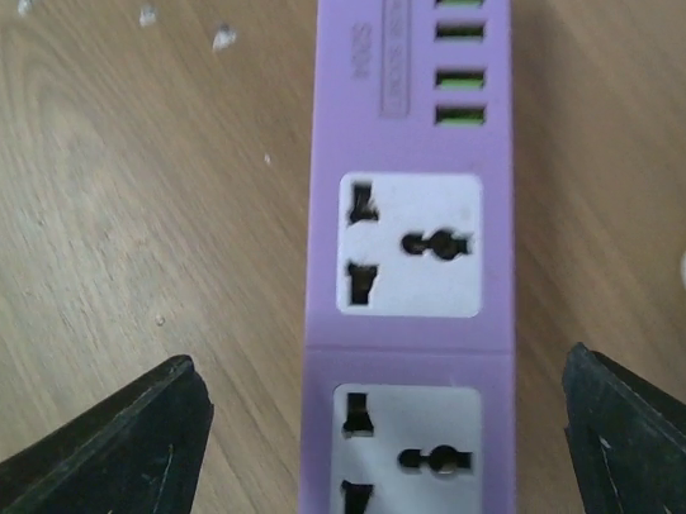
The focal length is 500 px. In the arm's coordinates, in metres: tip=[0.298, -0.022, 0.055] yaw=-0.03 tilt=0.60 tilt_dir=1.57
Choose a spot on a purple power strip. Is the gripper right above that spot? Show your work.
Purple power strip: at (414, 20)
Spot straight below the gripper: (387, 368)
Error right in the image: about 0.008 m
Error up in the image: about 0.083 m
Image right, in the arm's axes = (cos(yaw), sin(yaw)) = (cos(-0.03), sin(-0.03)) = (1.000, -0.030)
Image up, in the arm's axes = (-sin(yaw), cos(yaw)) = (0.030, 1.000)
Move = error right * image right + error up * image up = 0.008 * (1.000, -0.030) + 0.083 * (0.030, 1.000) = (0.010, 0.083) m
New position = tip + move = (0.298, -0.022) + (0.010, 0.083) = (0.308, 0.061) m
Distance to move = sqrt(0.010^2 + 0.083^2) = 0.084 m
Lined up (within 0.02 m)? 0.084 >= 0.02, so no
